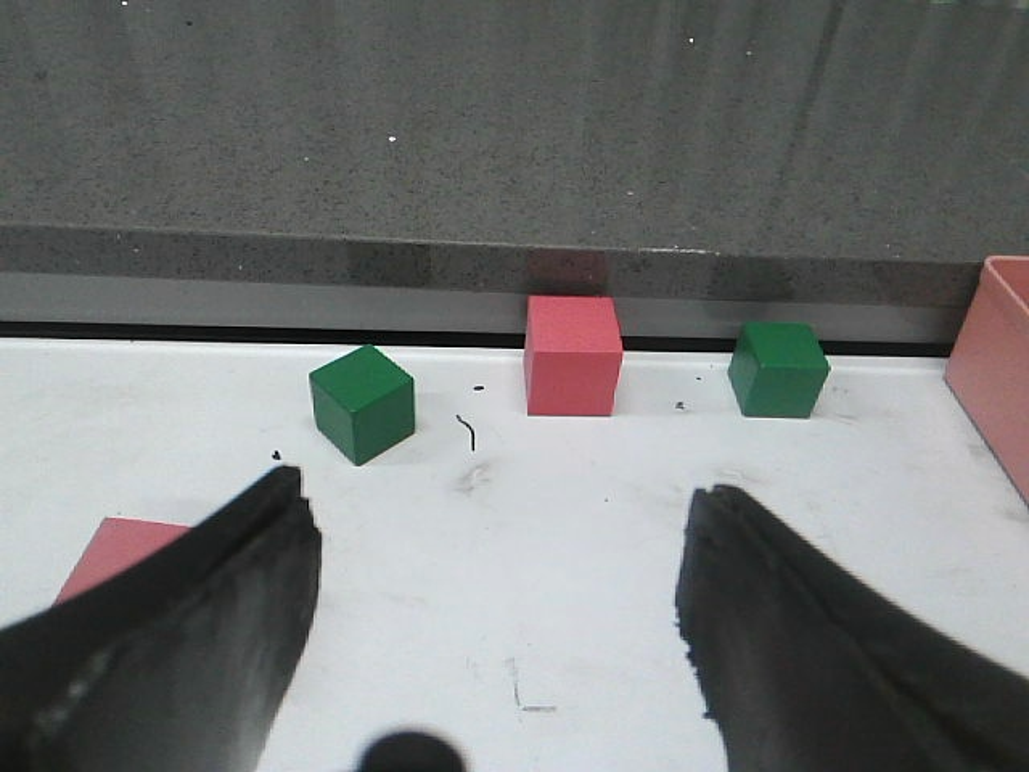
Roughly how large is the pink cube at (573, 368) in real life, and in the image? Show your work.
True size ≈ 8.0 cm
Endpoints: (573, 298), (573, 414)
Apparent size = 414 - 298 = 116 px
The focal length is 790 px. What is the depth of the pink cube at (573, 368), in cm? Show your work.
Distance from the camera = focal length × true size / apparent size = 790 × 8.0 / 116 = 54.5 cm
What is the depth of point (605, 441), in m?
0.532
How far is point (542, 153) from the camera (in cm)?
64.4
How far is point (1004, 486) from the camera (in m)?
0.522
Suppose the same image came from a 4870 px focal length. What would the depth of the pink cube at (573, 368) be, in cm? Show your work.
Distance from the camera = focal length × true size / apparent size = 4870 × 8.0 / 116 = 335.9 cm
